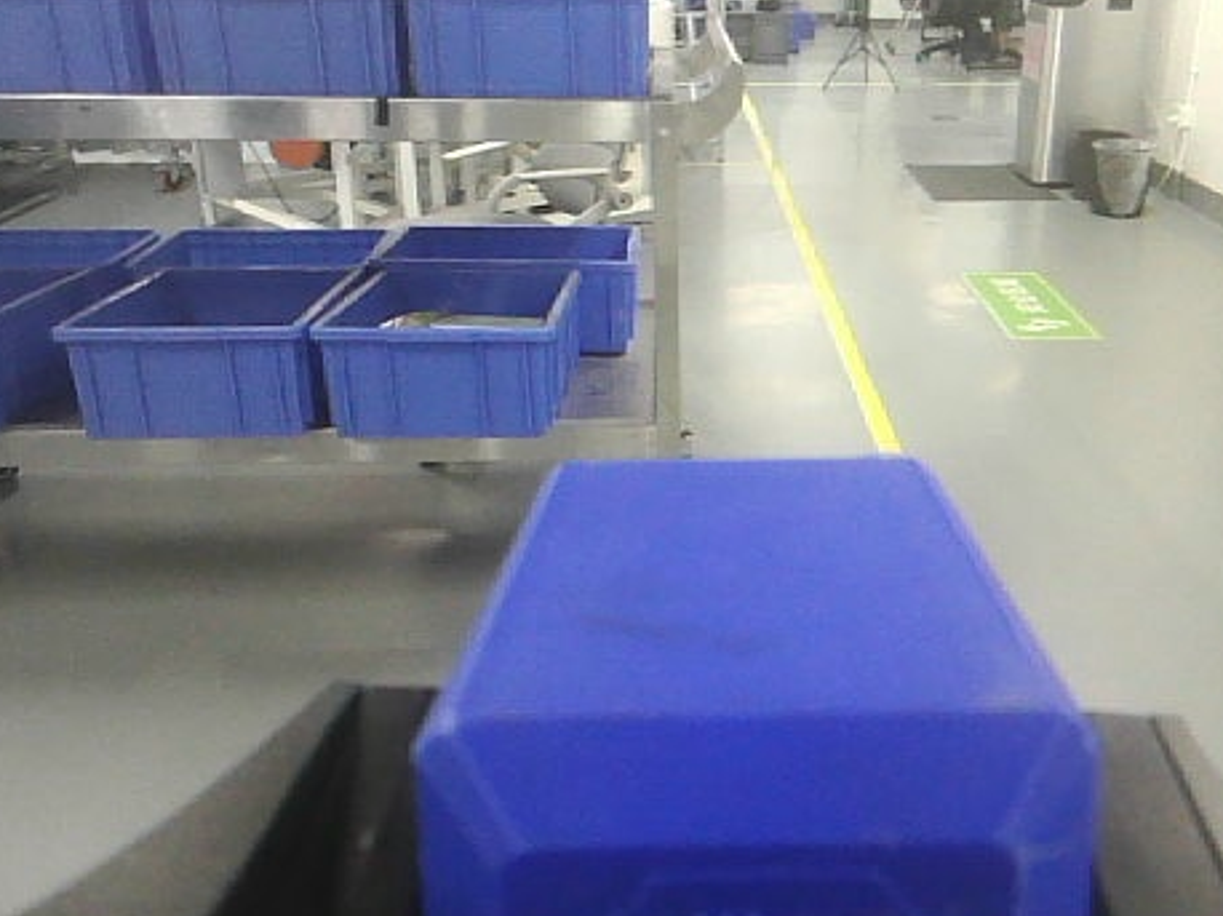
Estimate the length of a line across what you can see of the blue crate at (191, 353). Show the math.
Real size ~ 33.0 cm
Endpoints: (70, 353), (311, 353)
Size in pixels = 311 - 70 = 241 px
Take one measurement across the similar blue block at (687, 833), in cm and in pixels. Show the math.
Real size ~ 4.1 cm
Endpoints: (423, 833), (1090, 833)
Size in pixels = 1090 - 423 = 667 px
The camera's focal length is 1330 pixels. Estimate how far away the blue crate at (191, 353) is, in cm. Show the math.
Depth = focal length * real size / size in pixels = 1330 * 33.0 / 241 = 182.1 cm
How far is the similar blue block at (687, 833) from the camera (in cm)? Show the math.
Depth = focal length * real size / size in pixels = 1330 * 4.1 / 667 = 8.2 cm
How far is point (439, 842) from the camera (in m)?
0.08
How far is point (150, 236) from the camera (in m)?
2.45
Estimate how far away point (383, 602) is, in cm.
228.6
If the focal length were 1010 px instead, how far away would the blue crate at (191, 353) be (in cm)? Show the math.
Depth = focal length * real size / size in pixels = 1010 * 33.0 / 241 = 138.3 cm
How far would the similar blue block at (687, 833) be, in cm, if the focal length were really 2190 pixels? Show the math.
Depth = focal length * real size / size in pixels = 2190 * 4.1 / 667 = 13.5 cm
